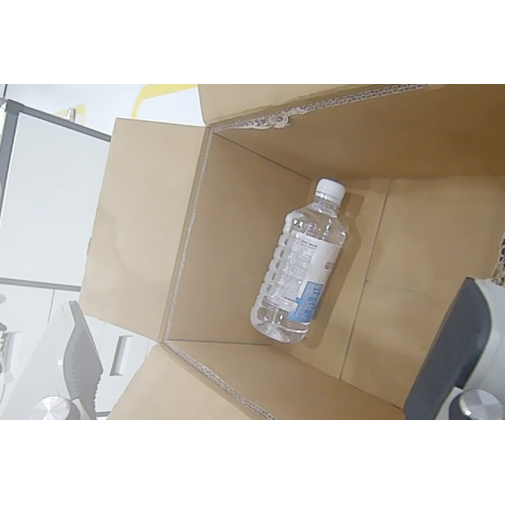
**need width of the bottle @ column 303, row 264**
0.07m

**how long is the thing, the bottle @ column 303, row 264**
0.18m

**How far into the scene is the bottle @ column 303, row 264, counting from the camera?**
0.42m

